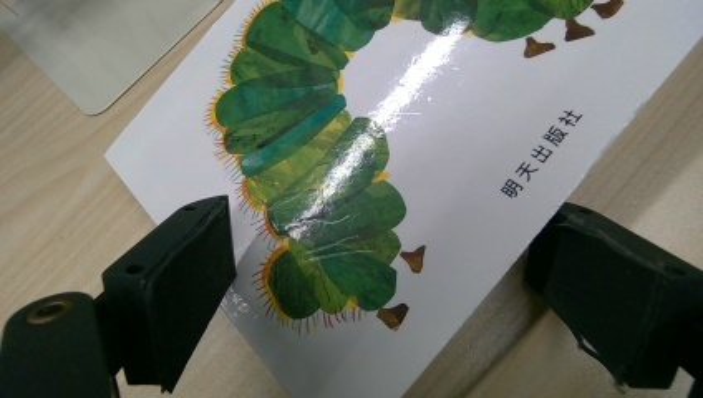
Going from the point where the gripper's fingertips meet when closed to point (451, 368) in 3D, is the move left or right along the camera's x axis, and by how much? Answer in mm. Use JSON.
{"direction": "right", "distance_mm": 18}

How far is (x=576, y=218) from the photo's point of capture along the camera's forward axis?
78mm

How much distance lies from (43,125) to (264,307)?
6.39 inches

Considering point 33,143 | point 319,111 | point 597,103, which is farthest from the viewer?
point 33,143

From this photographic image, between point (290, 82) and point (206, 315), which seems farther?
point (290, 82)

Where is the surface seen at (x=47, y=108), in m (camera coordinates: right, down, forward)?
(-0.150, -0.045, 0.176)

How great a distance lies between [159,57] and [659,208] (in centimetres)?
20.6

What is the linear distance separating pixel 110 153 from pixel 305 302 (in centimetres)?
9.9

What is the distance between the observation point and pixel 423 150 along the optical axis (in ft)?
0.29

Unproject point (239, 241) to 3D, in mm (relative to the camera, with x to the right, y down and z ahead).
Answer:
(-30, 11, 97)

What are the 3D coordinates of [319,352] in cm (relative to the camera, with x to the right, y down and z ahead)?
(-0.8, 3.6, 8.5)

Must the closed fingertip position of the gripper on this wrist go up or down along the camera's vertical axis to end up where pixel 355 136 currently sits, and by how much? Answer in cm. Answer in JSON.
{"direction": "up", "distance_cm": 2.4}

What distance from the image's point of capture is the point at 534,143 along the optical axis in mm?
80

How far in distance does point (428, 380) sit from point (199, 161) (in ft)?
0.30

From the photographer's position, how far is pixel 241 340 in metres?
0.11

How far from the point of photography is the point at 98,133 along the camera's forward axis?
16.2 cm

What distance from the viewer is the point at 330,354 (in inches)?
3.33

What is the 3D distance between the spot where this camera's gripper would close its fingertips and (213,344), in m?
0.07

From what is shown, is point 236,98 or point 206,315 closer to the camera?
point 206,315

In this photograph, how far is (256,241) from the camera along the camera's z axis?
0.313 feet

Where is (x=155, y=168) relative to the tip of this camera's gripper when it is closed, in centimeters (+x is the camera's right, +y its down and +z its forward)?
(-7.4, -1.8, 0.3)

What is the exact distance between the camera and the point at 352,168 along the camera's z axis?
92 millimetres

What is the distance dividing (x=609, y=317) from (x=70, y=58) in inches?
9.79

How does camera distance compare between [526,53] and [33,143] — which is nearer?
[526,53]

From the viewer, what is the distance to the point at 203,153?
4.30 inches

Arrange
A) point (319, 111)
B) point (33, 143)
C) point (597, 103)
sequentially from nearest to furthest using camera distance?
point (597, 103) < point (319, 111) < point (33, 143)

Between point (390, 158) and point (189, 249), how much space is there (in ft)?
0.16
